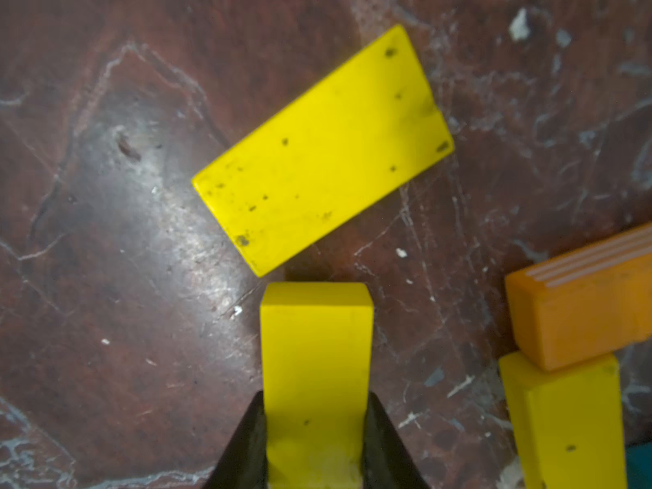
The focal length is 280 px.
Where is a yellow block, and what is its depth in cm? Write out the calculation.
Pixel: (315, 339)
Endpoints: (263, 385), (368, 385)
Apparent size = 368 - 263 = 105 px
True size ≈ 3.0 cm
Distance from the camera = focal length · true size / apparent size = 280 · 3.0 / 105 = 8.0 cm
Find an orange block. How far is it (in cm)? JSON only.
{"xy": [617, 304], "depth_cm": 8.1}
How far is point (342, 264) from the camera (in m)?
0.09
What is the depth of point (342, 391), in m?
0.08
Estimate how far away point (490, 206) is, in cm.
8.8
